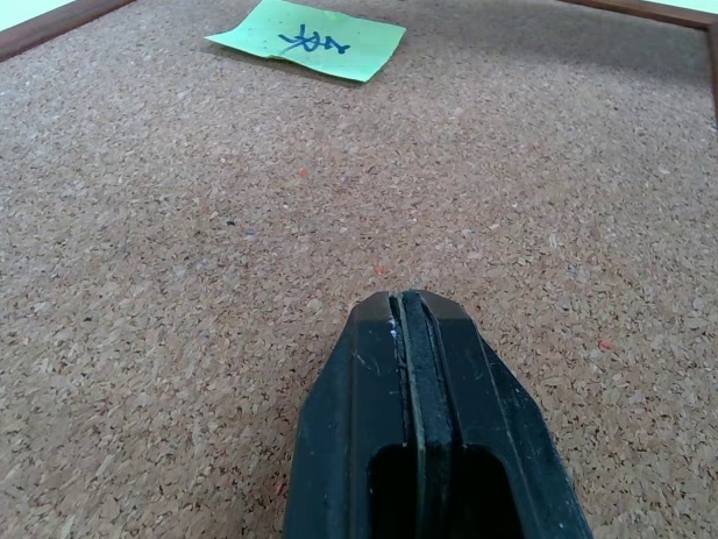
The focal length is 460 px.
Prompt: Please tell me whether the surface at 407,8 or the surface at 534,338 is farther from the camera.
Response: surface at 407,8

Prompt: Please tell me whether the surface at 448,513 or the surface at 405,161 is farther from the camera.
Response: surface at 405,161

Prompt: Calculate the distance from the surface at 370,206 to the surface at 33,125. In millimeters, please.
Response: 119

